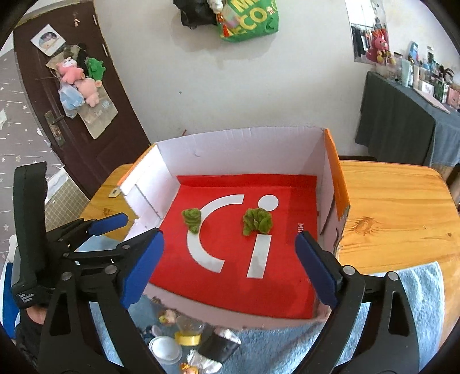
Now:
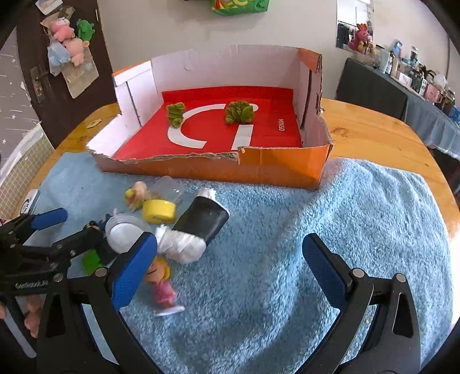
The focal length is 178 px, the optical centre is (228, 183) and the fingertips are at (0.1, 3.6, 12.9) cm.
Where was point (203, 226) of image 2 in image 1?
[219, 354]
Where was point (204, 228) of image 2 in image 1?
[220, 356]
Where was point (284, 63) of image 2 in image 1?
[306, 147]
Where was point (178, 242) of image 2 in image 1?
[203, 364]
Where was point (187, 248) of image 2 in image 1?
[209, 367]
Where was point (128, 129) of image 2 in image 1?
[149, 228]
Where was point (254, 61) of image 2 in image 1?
[271, 147]
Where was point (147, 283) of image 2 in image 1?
out of view
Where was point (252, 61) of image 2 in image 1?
[269, 148]
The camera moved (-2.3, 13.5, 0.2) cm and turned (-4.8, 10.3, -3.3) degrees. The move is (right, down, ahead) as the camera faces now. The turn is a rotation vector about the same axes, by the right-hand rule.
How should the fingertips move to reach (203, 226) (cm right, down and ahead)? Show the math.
In image 1: (219, 354)
Lens distortion: too large to triangulate
Estimated depth ≈ 12.8 cm
Right of the camera = (x − centre x) × depth / focal length = (203 − 228) × 12.8 / 178 = -1.8 cm
Down from the camera = (y − centre y) × depth / focal length = (226 − 183) × 12.8 / 178 = 3.1 cm
Offset = (right, down, depth) − fingertips = (-1.8, 3.1, 12.8) − (0.1, 3.6, 12.9) = (-1.9, -0.5, -0.1) cm
Would closing now pinch that exact spot? maybe
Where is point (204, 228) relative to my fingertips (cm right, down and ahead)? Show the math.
In image 1: (220, 356)
Lens distortion: too large to triangulate
Estimated depth ≈ 12.7 cm
Right of the camera = (x − centre x) × depth / focal length = (204 − 228) × 12.7 / 178 = -1.7 cm
Down from the camera = (y − centre y) × depth / focal length = (228 − 183) × 12.7 / 178 = 3.2 cm
Offset = (right, down, depth) − fingertips = (-1.7, 3.2, 12.7) − (0.1, 3.6, 12.9) = (-1.8, -0.4, -0.2) cm
Would closing now pinch that exact spot? yes
